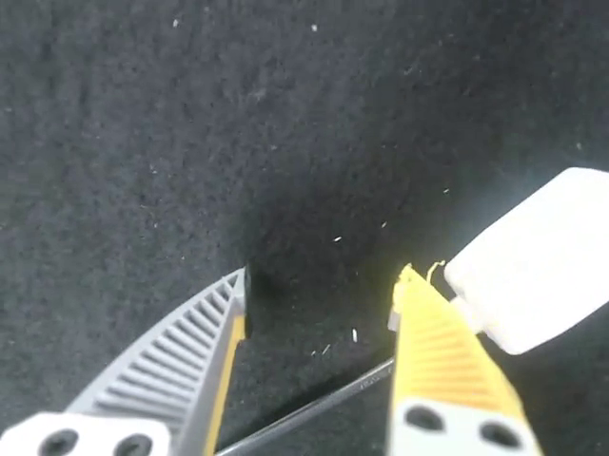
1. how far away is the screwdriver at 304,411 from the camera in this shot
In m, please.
0.14 m
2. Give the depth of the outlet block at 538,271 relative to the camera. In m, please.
0.11 m
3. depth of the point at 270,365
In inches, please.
5 in
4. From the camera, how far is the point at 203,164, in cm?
12 cm
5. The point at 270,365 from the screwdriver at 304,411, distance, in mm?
20 mm
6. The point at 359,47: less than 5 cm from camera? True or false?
false
